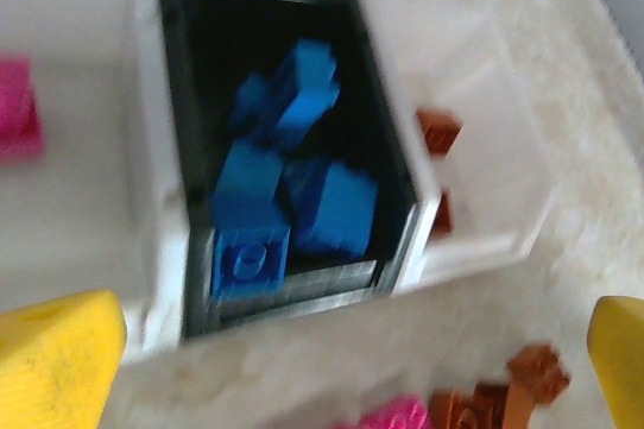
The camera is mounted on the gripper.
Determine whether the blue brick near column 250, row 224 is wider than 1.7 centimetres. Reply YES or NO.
YES
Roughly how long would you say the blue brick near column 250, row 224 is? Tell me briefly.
around 4.6 centimetres
